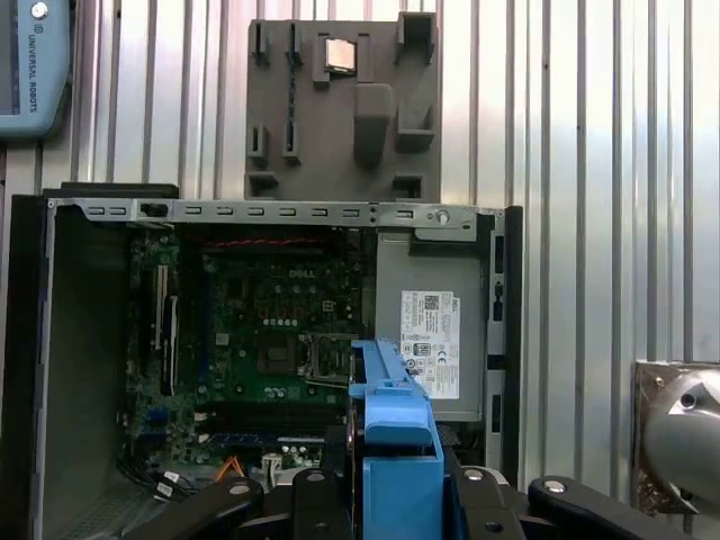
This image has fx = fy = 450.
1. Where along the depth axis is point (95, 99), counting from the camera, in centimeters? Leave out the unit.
49.3
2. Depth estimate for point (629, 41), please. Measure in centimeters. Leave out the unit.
49.4
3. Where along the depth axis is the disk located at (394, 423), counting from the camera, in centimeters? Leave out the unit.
12.1
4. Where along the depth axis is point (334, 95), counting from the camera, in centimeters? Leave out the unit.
48.2
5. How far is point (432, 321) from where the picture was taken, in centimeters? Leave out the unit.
32.4
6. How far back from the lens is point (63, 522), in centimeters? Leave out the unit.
35.2
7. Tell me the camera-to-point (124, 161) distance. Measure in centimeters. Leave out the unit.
48.9
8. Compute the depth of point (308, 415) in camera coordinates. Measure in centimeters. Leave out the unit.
45.6
